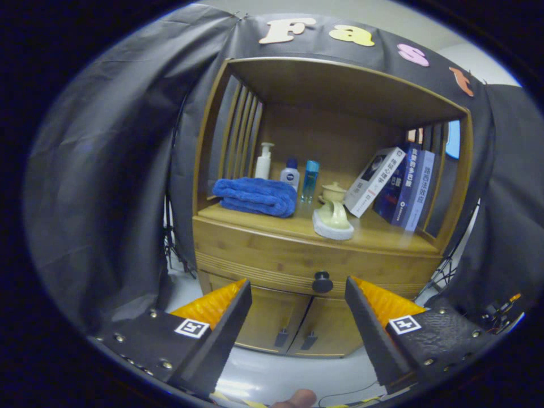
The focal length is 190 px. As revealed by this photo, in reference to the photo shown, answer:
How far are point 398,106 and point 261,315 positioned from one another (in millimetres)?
705

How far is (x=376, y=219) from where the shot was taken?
0.471m

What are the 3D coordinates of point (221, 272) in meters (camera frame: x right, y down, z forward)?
(-0.111, 0.161, 0.356)

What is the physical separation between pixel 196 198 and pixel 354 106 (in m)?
0.516

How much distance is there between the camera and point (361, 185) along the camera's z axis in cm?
50.4

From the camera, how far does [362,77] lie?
261 millimetres

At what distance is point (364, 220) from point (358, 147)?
311 mm

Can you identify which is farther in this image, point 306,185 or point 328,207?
point 306,185

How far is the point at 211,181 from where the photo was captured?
69.8cm

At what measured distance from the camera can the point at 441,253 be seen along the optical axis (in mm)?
265

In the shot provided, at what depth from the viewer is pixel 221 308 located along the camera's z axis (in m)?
0.096

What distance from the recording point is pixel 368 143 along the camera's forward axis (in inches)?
22.15

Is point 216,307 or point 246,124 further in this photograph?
point 246,124

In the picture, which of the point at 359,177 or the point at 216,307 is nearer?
the point at 216,307

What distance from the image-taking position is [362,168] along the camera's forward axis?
591 millimetres

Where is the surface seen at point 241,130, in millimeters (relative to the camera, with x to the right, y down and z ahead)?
(-88, -227, 465)

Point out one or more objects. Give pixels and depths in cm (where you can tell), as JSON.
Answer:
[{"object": "counter", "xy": [386, 234], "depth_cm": 35.5}, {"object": "slim blue bottle", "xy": [310, 179], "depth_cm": 54.8}, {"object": "small white-and-blue bottle", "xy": [289, 173], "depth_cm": 57.3}, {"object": "white pump bottle", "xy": [263, 160], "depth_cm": 57.7}, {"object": "folded blue towel", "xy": [256, 197], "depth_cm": 37.4}, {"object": "bamboo cabinet", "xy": [215, 169]}]

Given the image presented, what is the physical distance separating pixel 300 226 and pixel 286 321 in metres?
0.280
